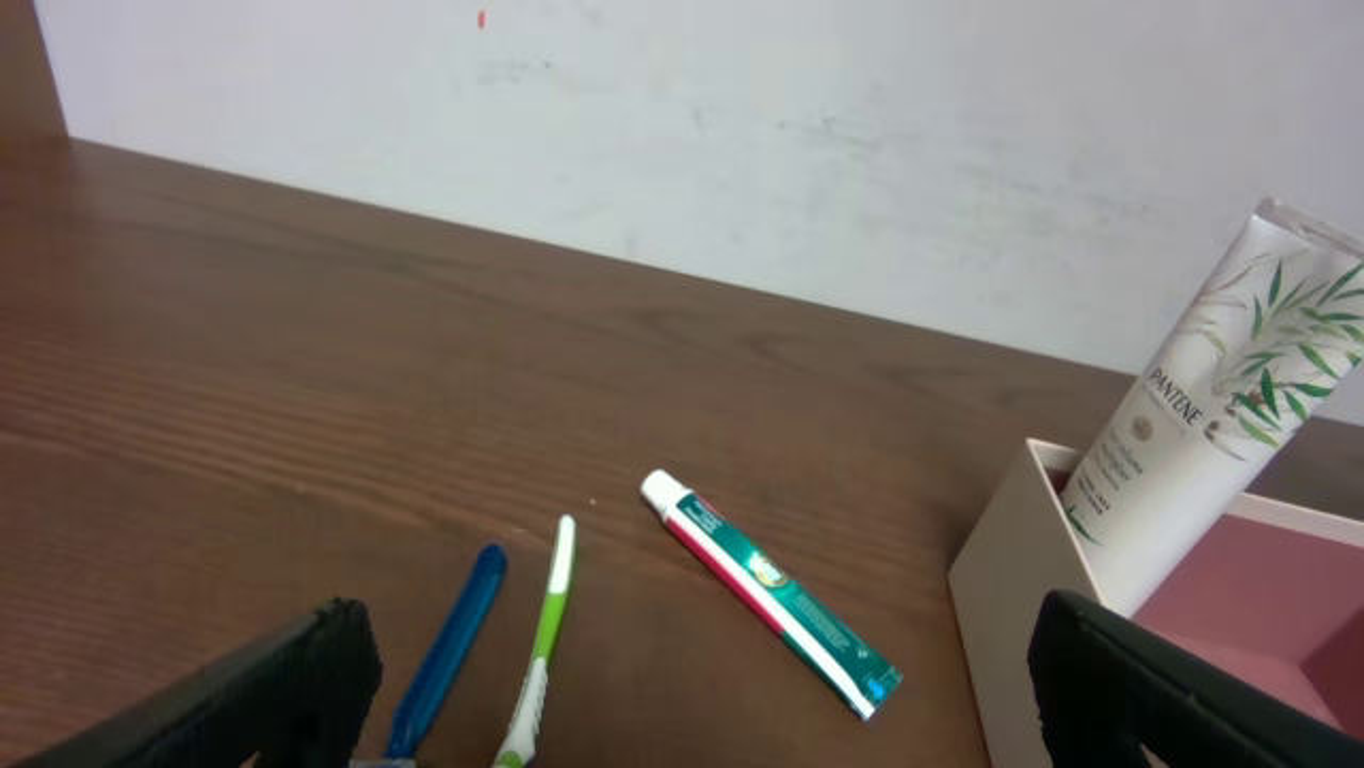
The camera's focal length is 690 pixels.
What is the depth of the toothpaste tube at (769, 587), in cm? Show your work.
Actual size: about 14.4 cm
Endpoints: (652, 473), (883, 697)
Size in pixels = sqrt((883 - 652)^2 + (697 - 473)^2) = 322 px
Depth = focal length * actual size / size in pixels = 690 * 14.4 / 322 = 30.9 cm
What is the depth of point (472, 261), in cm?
55.0
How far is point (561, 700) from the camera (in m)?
0.259
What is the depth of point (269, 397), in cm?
36.7
